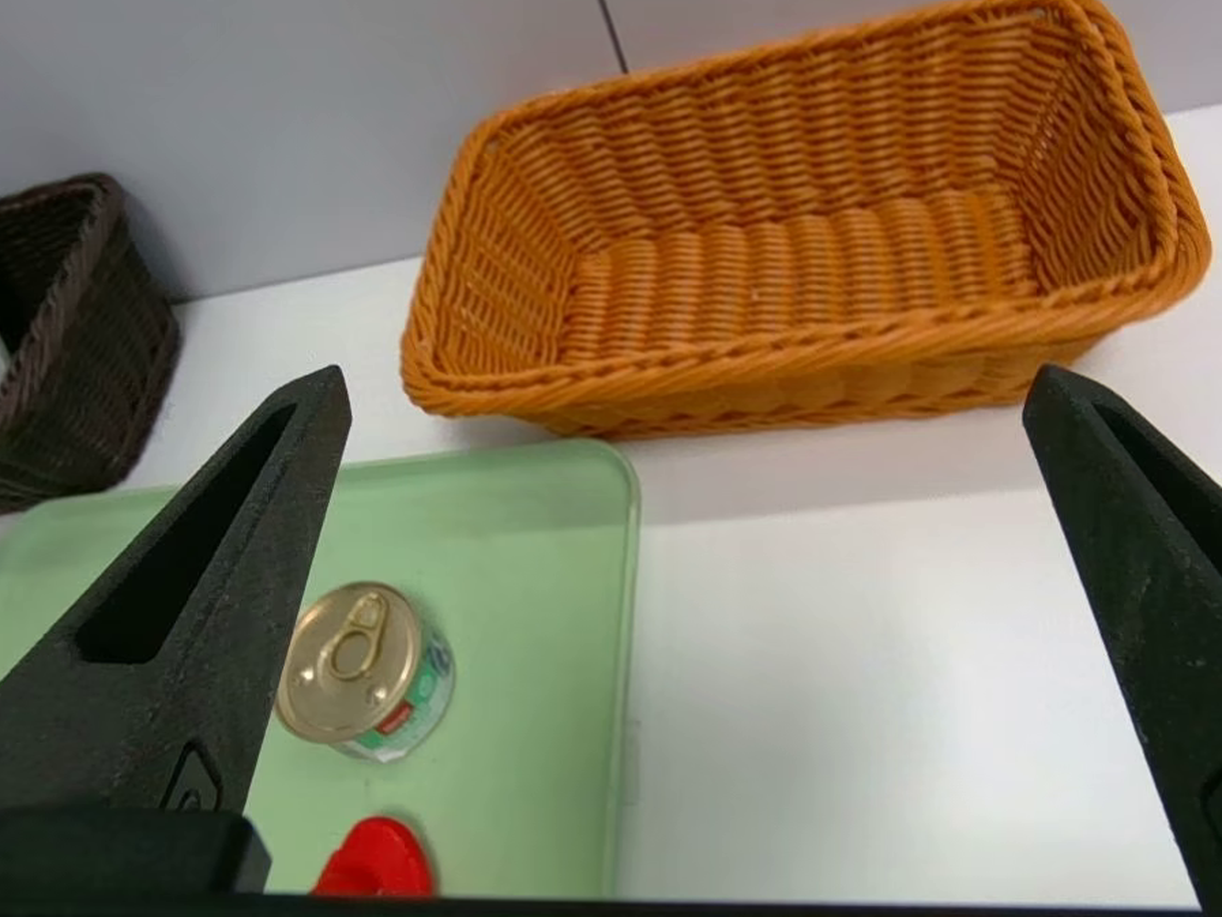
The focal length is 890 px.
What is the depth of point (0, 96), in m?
0.483
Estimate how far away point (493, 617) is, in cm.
38.4
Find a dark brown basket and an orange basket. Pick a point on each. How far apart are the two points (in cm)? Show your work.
Dark brown basket: pixel (52, 442), depth ≈ 46.1 cm
Orange basket: pixel (797, 233), depth ≈ 45.2 cm
Gap in the image plane ≈ 40.3 cm
Depth gap = 46.1 − 45.2 = 0.9 cm
Total distance = √(gap in the image plane² + depth gap²) = √(40.3² + 0.9²) = 40.3 cm
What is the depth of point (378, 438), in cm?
47.7
